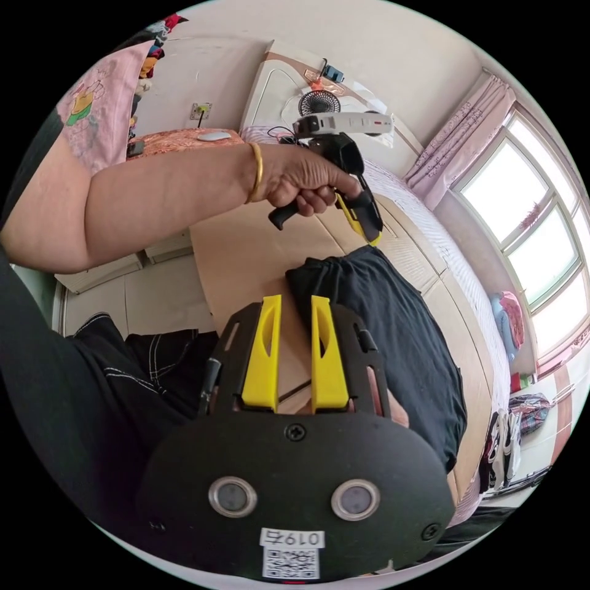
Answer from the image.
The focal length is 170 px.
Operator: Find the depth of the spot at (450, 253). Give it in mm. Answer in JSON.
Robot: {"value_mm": 1431}
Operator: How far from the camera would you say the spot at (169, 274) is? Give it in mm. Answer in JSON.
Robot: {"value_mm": 1059}
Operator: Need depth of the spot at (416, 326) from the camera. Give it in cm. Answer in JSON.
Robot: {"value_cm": 42.6}
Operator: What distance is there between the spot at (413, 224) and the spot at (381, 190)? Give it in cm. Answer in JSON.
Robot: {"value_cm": 46.4}
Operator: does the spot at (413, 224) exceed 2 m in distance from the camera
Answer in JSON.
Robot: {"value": false}
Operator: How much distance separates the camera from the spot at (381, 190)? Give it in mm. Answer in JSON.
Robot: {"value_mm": 1246}
